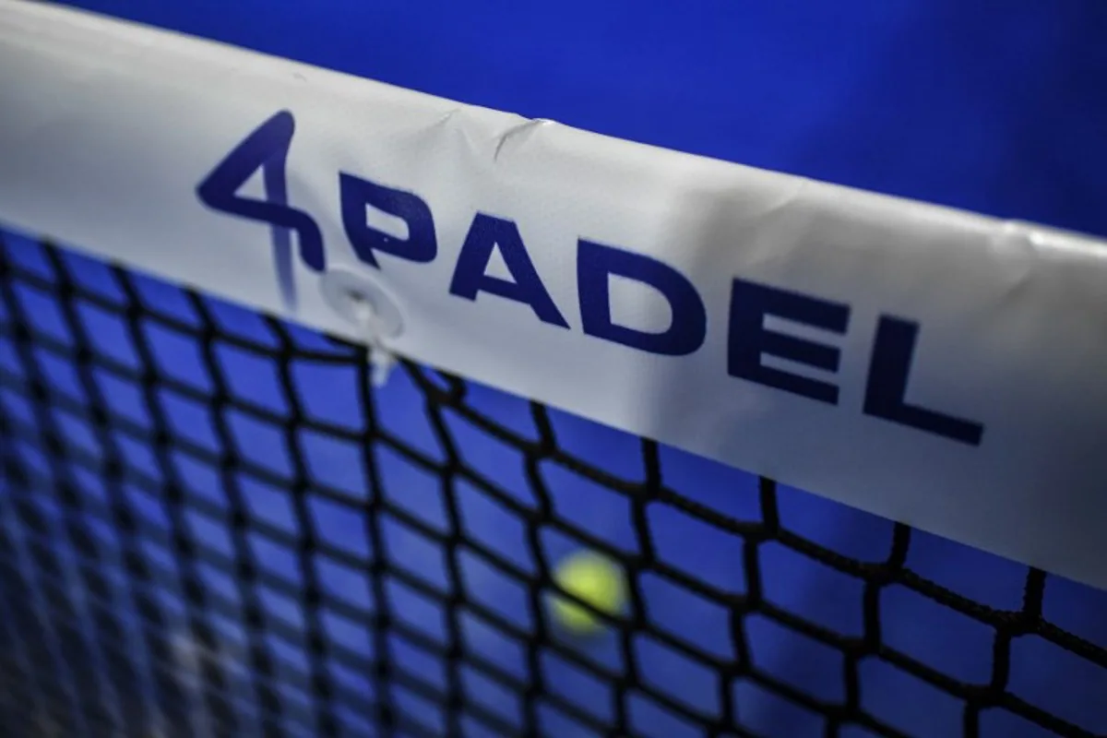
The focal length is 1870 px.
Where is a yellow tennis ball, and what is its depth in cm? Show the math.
Location: (589, 589)
Edges: (569, 631), (602, 556)
Span in the image = √((602 - 569)² + (631 - 556)²) = 82 px
Physical span ≈ 6.5 cm
Depth = focal length · physical span / span in the image = 1870 · 6.5 / 82 = 148.2 cm
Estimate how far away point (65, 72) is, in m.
0.898
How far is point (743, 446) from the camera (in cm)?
84.9
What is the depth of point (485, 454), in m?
1.529
